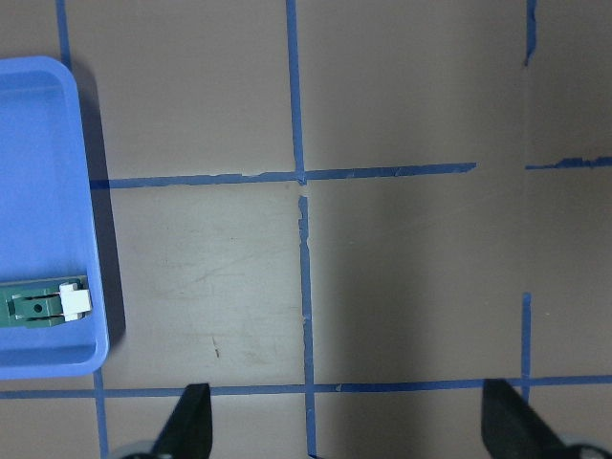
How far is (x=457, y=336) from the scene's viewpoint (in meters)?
0.491

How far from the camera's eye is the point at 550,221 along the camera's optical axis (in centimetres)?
47.5

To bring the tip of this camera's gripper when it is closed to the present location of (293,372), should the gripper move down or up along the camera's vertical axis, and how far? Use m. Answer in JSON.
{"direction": "down", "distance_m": 0.102}

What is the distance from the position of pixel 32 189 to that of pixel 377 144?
0.376m

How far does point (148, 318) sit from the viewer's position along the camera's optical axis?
0.497 metres

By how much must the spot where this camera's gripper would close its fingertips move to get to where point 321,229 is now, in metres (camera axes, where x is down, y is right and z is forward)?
(-0.059, 0.002, 0.320)

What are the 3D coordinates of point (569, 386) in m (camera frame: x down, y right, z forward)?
(0.175, 0.292, 0.496)

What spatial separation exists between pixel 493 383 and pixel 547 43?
437 millimetres

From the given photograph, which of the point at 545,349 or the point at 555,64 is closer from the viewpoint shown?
the point at 555,64

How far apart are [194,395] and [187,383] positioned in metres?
0.403

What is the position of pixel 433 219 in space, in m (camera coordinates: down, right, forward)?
(-0.013, 0.134, 0.477)

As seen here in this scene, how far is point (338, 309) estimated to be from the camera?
0.491 meters

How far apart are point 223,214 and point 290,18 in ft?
0.706

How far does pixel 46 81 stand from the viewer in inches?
17.99

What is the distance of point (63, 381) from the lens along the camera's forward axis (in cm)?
50.7

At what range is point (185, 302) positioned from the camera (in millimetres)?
494

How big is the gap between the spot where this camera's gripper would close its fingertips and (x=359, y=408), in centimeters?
37.5

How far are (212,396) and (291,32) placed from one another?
0.407 metres

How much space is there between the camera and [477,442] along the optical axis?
0.506 metres

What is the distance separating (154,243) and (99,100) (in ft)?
0.529

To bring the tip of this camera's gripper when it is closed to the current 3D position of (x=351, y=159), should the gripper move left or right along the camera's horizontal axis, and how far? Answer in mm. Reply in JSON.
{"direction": "right", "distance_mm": 33}

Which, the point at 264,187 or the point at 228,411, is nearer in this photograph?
the point at 264,187

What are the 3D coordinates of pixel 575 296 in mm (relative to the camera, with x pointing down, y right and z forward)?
(72, 291, 484)

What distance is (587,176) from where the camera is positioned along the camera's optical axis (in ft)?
1.536
